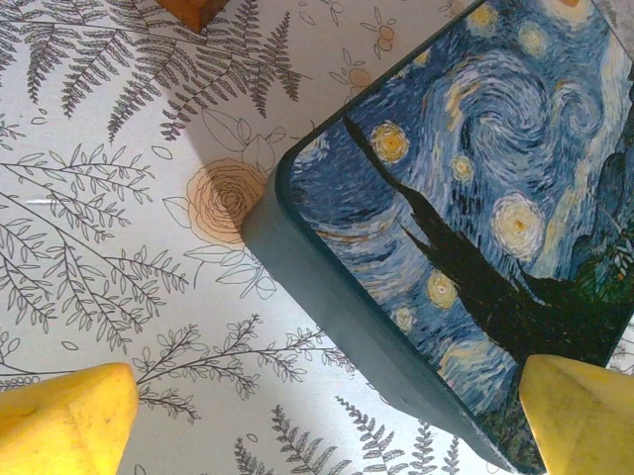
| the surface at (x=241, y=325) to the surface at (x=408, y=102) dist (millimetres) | 111 |
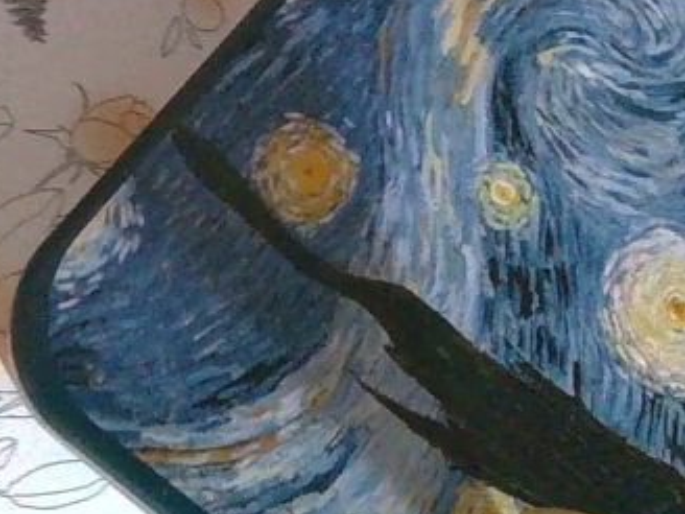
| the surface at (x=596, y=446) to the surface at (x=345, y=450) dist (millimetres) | 33 |
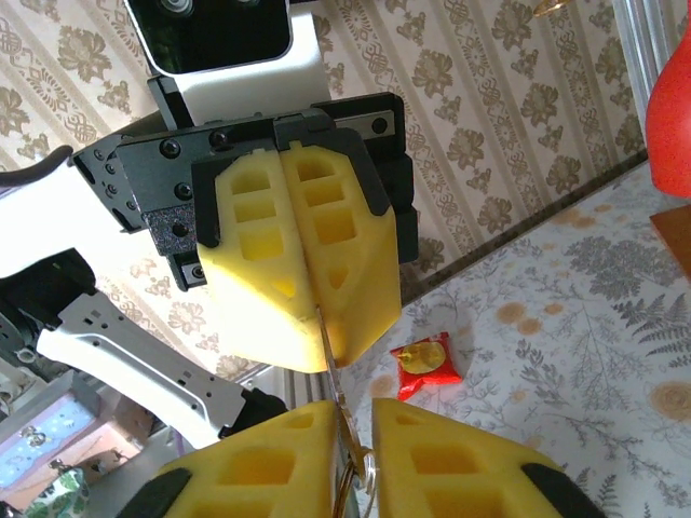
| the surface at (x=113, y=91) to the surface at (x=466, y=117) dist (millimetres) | 533 |
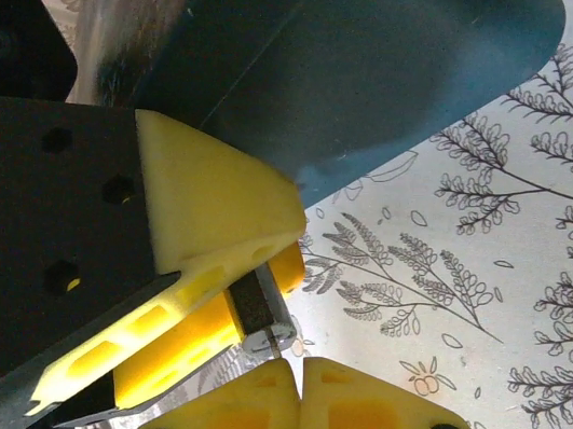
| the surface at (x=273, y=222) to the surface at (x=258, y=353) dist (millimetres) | 30 |
